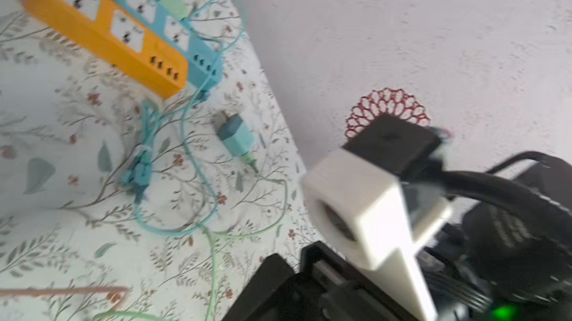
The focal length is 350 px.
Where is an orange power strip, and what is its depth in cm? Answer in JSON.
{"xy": [105, 27], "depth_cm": 34.8}
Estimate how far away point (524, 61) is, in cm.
56.5
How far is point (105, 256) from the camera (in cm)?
31.4
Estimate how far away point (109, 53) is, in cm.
35.9
